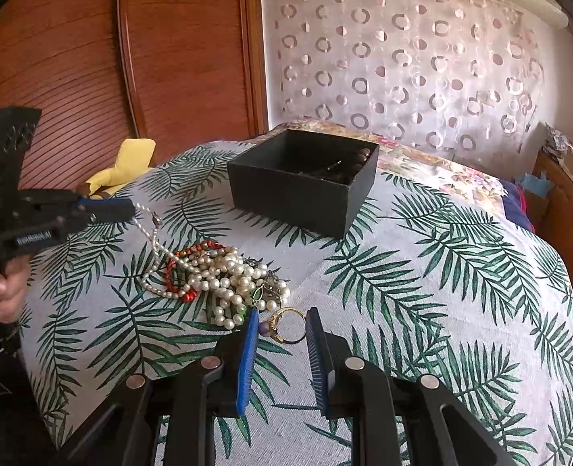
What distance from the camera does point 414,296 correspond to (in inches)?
6.79

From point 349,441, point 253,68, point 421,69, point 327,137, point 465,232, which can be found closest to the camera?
point 349,441

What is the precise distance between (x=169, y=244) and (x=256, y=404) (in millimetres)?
181

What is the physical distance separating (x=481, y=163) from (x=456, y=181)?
40.34 inches

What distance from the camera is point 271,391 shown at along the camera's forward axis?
0.414 feet

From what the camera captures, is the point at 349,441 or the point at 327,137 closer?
the point at 349,441

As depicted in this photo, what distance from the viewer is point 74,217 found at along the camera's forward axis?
0.13m

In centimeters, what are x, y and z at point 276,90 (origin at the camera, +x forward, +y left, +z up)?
(211.0, 9.4, 137.1)

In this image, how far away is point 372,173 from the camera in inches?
10.61

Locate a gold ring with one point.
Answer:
[290,325]

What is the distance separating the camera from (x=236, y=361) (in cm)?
7.6

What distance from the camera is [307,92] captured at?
6.526 ft

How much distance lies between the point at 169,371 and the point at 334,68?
2239 mm

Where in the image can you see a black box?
(304, 180)

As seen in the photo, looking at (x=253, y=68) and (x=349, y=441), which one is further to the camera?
(x=253, y=68)

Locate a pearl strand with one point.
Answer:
[156,246]

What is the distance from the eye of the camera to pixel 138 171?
614mm

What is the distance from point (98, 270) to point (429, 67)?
2.15m

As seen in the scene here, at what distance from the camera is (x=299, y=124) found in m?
1.39

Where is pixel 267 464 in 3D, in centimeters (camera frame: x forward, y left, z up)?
(9.0, 1.0, -12.4)
